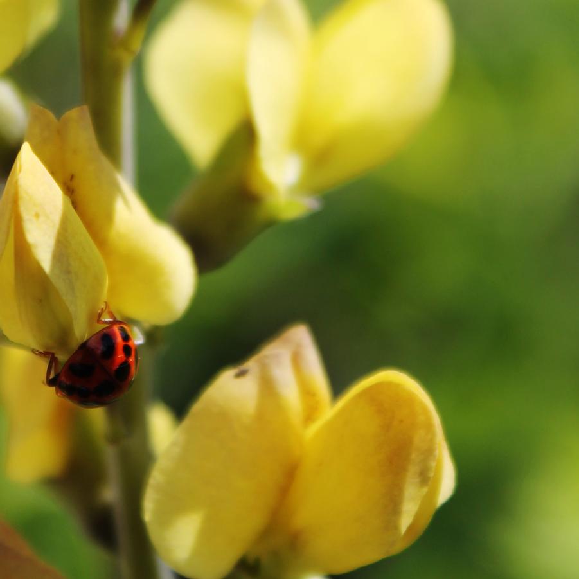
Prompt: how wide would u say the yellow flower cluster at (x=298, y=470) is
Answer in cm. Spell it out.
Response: two centimetres

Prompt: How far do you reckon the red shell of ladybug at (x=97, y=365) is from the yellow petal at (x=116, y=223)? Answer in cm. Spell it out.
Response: one centimetre

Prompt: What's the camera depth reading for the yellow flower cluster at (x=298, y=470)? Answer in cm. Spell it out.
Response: twelve centimetres

